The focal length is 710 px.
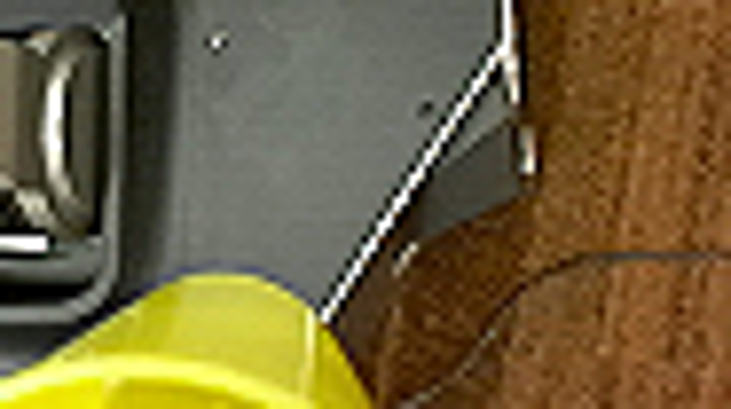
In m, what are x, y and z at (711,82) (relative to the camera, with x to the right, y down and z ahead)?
(0.309, -0.112, 0.685)

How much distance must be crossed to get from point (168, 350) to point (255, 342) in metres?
0.017

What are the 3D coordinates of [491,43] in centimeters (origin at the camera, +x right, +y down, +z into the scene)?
(6.8, -8.9, 39.7)

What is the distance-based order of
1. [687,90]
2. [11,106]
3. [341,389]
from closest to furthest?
1. [341,389]
2. [11,106]
3. [687,90]

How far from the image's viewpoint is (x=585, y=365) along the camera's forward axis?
0.690m

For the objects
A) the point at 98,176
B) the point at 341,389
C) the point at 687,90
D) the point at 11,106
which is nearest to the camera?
the point at 341,389

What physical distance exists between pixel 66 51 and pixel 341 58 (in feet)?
0.518

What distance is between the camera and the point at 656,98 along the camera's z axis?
68.9 centimetres

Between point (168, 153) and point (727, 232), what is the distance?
20.20 inches

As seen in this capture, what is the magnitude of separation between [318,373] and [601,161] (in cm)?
61.6

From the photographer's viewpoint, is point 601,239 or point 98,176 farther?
point 601,239

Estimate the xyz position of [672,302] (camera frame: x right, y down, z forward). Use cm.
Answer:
(26.9, 8.6, 68.5)

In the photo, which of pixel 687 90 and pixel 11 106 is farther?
pixel 687 90

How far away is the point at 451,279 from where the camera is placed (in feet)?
2.300

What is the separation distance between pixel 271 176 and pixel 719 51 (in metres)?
0.477

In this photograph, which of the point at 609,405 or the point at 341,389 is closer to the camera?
the point at 341,389

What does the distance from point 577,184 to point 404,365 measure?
0.772 feet

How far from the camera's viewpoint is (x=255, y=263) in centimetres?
40.8

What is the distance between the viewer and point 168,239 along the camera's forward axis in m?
0.408

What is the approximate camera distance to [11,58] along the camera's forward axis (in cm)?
32.3

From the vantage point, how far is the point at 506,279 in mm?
697

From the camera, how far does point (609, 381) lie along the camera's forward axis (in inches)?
27.07

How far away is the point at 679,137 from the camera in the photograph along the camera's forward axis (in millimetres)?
687
